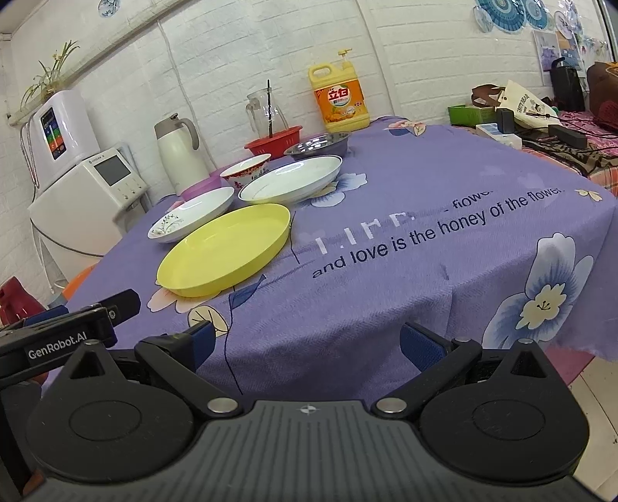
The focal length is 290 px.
- the spot at (311,115) depth value: 88.6 centimetres.
- how much farther the spot at (213,77) is than the spot at (400,287): 59.4 centimetres.
- farthest of the spot at (342,7) and the spot at (404,268): The spot at (342,7).
- the spot at (437,323) distance to camera: 18.1 centimetres.
- the spot at (213,77) to the spot at (342,7) straight line: 49.8 centimetres.
